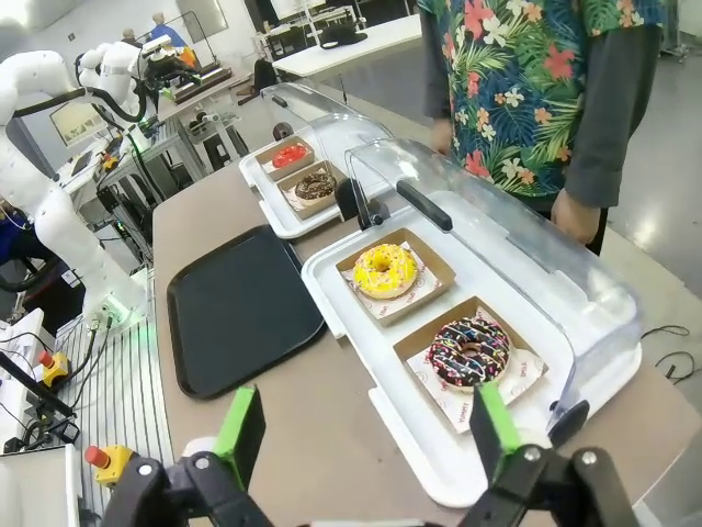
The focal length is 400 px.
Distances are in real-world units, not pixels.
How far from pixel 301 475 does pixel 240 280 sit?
1.281 feet

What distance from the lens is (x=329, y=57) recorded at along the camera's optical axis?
184.7 centimetres

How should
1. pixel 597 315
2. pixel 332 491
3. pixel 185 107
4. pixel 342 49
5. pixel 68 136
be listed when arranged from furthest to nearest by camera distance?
pixel 68 136 > pixel 342 49 > pixel 185 107 > pixel 332 491 > pixel 597 315

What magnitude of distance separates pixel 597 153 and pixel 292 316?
0.522m

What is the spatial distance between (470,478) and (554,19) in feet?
1.924

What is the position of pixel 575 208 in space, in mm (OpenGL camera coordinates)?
(356, 101, -556)

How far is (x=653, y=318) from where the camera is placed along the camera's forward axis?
114.4cm

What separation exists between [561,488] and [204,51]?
5.760m

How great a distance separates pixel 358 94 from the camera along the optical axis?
3.616 metres

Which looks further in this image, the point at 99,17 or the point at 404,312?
the point at 99,17

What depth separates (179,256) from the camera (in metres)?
0.836

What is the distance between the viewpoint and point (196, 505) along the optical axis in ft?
0.346

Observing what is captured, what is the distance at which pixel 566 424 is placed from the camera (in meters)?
0.323

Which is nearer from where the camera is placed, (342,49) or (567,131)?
(567,131)

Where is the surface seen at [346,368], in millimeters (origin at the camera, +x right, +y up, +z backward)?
(-7, -127, -513)

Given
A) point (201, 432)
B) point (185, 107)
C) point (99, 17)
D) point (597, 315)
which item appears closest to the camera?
point (597, 315)

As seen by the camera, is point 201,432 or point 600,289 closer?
point 600,289

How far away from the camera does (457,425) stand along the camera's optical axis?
40.3 centimetres

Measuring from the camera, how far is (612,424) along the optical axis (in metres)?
0.345

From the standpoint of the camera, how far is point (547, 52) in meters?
0.457

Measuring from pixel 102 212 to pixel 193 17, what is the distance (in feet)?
12.022

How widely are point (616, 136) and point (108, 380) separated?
1.160m

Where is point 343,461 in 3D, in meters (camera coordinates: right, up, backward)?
(-0.009, -0.220, -0.423)
